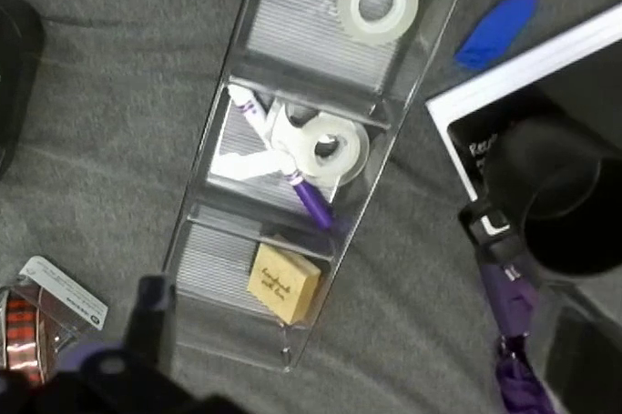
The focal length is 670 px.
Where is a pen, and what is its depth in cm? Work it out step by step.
Pixel: (244, 97)
Edge pixels: (234, 85), (331, 226)
Size in the image = √((331 − 234)² + (226 − 85)²) = 171 px
Real size ≈ 13.6 cm
Depth = focal length × real size / size in the image = 670 × 13.6 / 171 = 53.3 cm
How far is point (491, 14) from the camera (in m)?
0.47
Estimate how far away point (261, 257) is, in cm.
54.7
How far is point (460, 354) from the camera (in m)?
0.61
